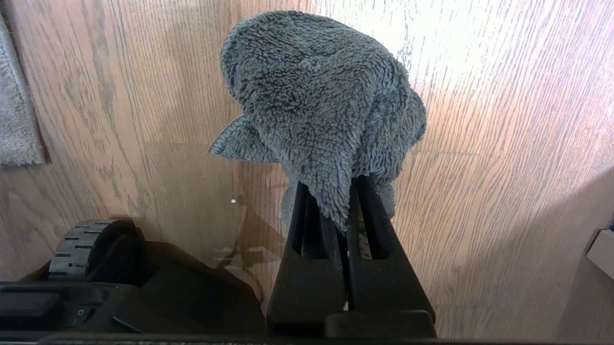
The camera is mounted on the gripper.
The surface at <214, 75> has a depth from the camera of 42.7 cm.
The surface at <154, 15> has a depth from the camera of 39.8 cm.
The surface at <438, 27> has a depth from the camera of 40.0 cm.
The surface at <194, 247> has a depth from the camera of 54.2 cm.
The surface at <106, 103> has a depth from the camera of 44.3 cm.
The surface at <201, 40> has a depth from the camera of 40.9 cm.
